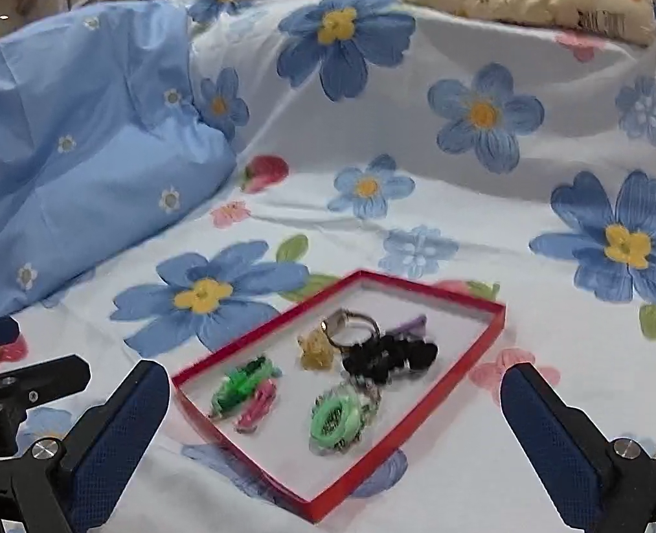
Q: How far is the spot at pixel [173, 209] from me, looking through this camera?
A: Its depth is about 73.3 cm.
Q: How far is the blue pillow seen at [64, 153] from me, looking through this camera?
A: Its depth is about 70.5 cm.
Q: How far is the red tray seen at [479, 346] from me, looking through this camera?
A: Its depth is about 35.4 cm.
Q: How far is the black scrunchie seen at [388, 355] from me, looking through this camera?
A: Its depth is about 37.6 cm.
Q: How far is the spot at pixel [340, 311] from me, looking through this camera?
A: Its depth is about 45.2 cm.
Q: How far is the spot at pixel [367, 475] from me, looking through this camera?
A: Its depth is about 26.2 cm.
